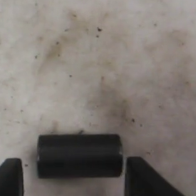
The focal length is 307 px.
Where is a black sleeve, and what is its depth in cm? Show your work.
Pixel: (79, 156)
Endpoints: (37, 156), (122, 156)
Size in pixels = 122 - 37 = 85 px
Actual size: about 3.4 cm
Distance from the camera = focal length * actual size / size in pixels = 307 * 3.4 / 85 = 12.3 cm
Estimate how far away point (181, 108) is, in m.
0.134
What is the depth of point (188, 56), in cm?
13.0
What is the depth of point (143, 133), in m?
0.136
